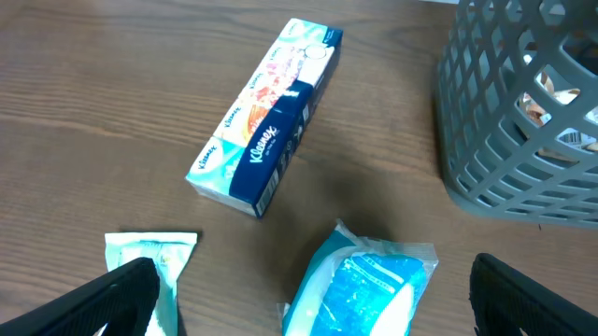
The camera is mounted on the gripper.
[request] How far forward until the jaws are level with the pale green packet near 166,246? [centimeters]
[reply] 15.2cm
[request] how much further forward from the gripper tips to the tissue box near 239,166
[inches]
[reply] 7.7in
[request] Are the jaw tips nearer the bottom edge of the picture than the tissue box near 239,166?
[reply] Yes
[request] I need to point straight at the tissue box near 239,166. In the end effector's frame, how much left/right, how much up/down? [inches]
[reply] 2.3in left, then 2.2in down
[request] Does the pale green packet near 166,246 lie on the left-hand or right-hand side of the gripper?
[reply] Left
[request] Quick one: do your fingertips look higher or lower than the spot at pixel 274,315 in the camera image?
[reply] Higher
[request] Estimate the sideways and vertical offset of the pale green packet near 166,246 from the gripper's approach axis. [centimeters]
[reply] 12.6cm left, then 11.9cm down
